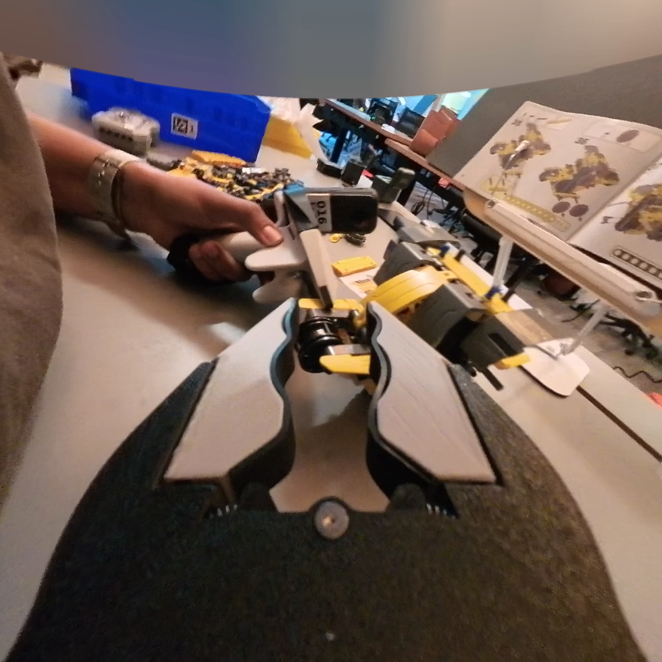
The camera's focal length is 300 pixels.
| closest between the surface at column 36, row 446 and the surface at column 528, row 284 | surface at column 36, row 446 |
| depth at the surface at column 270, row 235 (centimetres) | 23.0 |
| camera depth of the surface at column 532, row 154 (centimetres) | 37.2 |
